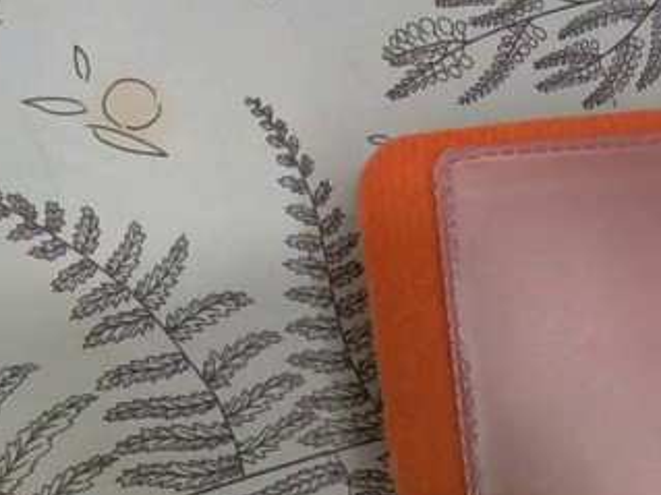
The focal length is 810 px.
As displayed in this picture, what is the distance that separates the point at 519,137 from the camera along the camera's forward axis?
104 mm

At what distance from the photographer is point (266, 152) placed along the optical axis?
0.360 feet

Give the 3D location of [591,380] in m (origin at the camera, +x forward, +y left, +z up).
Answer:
(0.099, -0.032, -0.016)

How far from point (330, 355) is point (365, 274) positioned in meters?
0.01

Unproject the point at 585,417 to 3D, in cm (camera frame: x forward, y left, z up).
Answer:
(9.8, -3.1, -2.1)

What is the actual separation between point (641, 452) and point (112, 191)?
7.4 cm

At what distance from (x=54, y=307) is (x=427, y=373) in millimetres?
47

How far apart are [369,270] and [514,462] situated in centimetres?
2.9

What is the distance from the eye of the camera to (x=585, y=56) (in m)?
0.12

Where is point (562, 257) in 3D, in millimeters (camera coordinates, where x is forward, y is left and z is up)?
(101, -29, -1)

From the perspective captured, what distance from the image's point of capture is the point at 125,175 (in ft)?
0.35

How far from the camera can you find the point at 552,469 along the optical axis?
9.6 centimetres

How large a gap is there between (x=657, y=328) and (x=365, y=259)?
0.04 m

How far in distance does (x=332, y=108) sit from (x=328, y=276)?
0.02 m

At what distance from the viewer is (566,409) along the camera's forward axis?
9.8 cm

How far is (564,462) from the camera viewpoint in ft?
0.32

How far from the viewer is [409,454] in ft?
0.31

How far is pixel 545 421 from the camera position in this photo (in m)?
0.10
